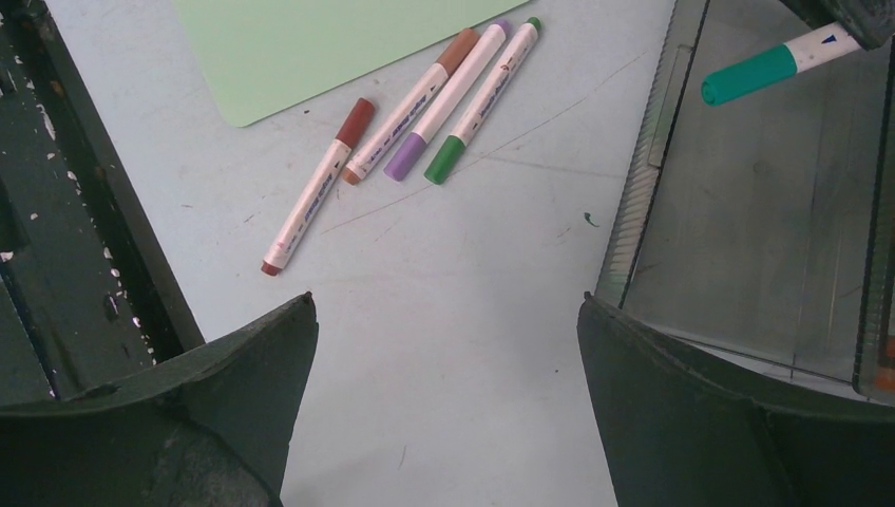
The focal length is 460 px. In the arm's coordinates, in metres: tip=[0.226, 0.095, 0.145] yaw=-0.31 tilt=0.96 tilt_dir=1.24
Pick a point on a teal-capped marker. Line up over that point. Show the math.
Teal-capped marker: at (824, 44)
Spot straight below the gripper: (440, 295)
Offset right in the picture ≈ 0.138 m
Offset up in the picture ≈ 0.095 m
Picture right, in the arm's axes = (cos(yaw), sin(yaw)) = (cos(-0.31), sin(-0.31)) = (0.952, -0.305)
Picture up, in the arm's axes = (-sin(yaw), cos(yaw)) = (0.305, 0.952)
Move = offset right × picture right + offset up × picture up = 0.138 × (0.952, -0.305) + 0.095 × (0.305, 0.952) = (0.160, 0.048) m
New position = tip + move = (0.226, 0.095) + (0.160, 0.048) = (0.386, 0.143) m
Length of the move = √(0.160² + 0.048²) = 0.167 m
Lined up before the move (within 0.02 m)? 0.167 ≥ 0.02, so no
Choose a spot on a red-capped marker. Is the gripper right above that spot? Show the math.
Red-capped marker: at (349, 134)
Spot straight below the gripper: (440, 295)
Offset right in the picture ≈ -0.057 m
Offset up in the picture ≈ 0.098 m
Picture right, in the arm's axes = (cos(yaw), sin(yaw)) = (cos(-0.31), sin(-0.31)) = (0.952, -0.305)
Picture up, in the arm's axes = (-sin(yaw), cos(yaw)) = (0.305, 0.952)
Move = offset right × picture right + offset up × picture up = -0.057 × (0.952, -0.305) + 0.098 × (0.305, 0.952) = (-0.024, 0.111) m
New position = tip + move = (0.226, 0.095) + (-0.024, 0.111) = (0.202, 0.206) m
Length of the move = √((-0.024)² + 0.111²) = 0.114 m
Lined up (within 0.02 m)? 0.114 ≥ 0.02, so no
